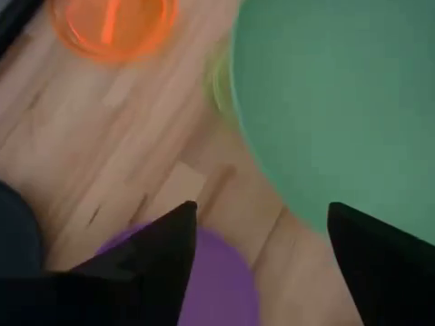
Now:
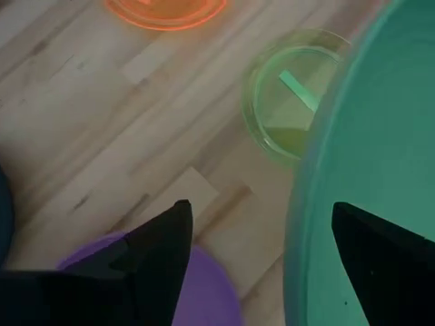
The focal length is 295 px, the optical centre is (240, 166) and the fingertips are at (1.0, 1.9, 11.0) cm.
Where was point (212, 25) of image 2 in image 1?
[168, 43]
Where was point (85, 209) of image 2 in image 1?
[99, 218]
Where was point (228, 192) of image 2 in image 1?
[215, 176]
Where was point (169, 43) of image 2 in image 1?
[134, 67]
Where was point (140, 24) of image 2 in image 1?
[108, 60]
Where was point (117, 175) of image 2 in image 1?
[119, 184]
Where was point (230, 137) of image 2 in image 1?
[204, 129]
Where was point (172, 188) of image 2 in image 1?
[167, 183]
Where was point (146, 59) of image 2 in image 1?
[119, 85]
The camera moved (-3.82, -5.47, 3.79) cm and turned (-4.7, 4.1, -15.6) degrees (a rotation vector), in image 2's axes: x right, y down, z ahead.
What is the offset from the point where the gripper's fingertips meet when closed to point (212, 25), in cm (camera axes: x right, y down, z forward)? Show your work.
In image 1: (168, 43)
Lens distortion: small
With the camera's turn undone = (168, 43) rotated by (4.7, -4.1, 15.6) degrees = (184, -8)
Disparity in y = -8 - 25 = -33 px
Pixels from centre = -8 - 166 = -174 px
Depth = (focal length * move down - pixels from centre * move ahead) / disparity = (295 * (-5.47) - (-174) * 3.79) / (-33) = (-1613.65 - (-659.46)) / (-33) = -954.19 / (-33) = 28.9 cm
Right of the camera ≈ -2.8 cm
Down from the camera ≈ -13.9 cm
From the fingertips = (right, down, depth) - fingertips = (-2.8, -13.9, 28.9) - (1.0, 1.9, 11.0) = (-3.8, -15.8, 17.9) cm
Between the fingers? no
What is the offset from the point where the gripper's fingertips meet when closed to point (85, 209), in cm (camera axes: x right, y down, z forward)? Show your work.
In image 1: (99, 218)
Lens distortion: small
With the camera's turn undone = (99, 218) rotated by (4.7, -4.1, 15.6) degrees = (67, 151)
Disparity in y = 151 - 209 = -58 px
Pixels from centre = 151 - 166 = -15 px
Depth = (focal length * move down - pixels from centre * move ahead) / disparity = (295 * (-5.47) - (-15) * 3.79) / (-58) = (-1613.65 - (-56.85)) / (-58) = -1556.8 / (-58) = 26.8 cm
Right of the camera ≈ -14.3 cm
Down from the camera ≈ 3.9 cm
From the fingertips = (right, down, depth) - fingertips = (-14.3, 3.9, 26.8) - (1.0, 1.9, 11.0) = (-15.3, 2.0, 15.8) cm
Between the fingers? no
